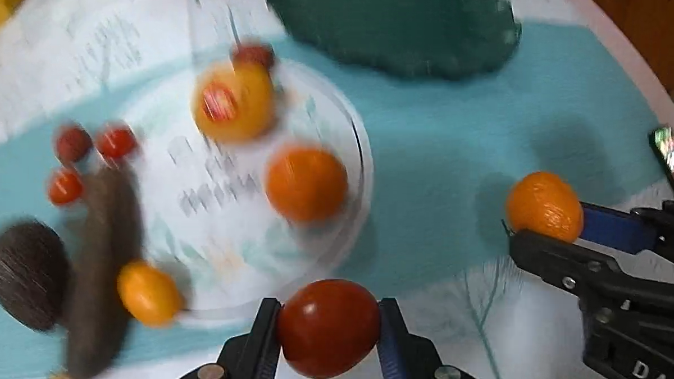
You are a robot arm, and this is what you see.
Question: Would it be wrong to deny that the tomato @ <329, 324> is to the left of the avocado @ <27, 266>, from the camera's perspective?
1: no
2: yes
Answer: 1: no

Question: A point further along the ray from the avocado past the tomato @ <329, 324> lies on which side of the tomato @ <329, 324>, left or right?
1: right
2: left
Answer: 1: right

